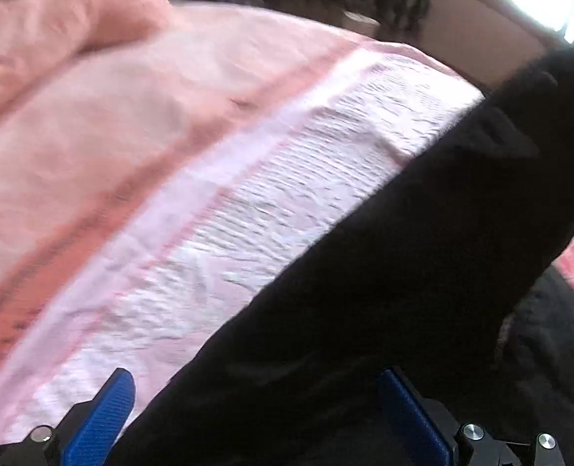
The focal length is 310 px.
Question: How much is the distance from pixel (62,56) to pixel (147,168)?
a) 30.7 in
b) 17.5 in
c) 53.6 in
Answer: b

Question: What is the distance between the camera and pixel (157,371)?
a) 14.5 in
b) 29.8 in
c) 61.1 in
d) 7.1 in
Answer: d

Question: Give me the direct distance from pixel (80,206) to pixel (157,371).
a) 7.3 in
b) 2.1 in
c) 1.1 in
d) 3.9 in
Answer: a

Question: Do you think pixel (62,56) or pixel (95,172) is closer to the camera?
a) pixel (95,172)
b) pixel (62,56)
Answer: a

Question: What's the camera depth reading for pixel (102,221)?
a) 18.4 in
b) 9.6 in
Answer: b

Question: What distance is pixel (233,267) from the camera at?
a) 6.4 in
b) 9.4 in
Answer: b

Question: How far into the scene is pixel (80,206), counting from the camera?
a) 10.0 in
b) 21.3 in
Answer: a

